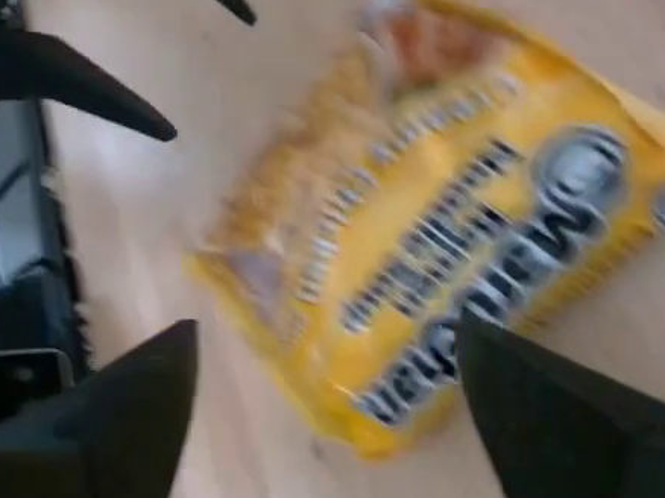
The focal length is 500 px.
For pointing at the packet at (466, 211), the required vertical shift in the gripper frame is up.
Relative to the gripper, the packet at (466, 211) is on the right.
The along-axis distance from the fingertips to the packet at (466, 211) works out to 3.4 cm.
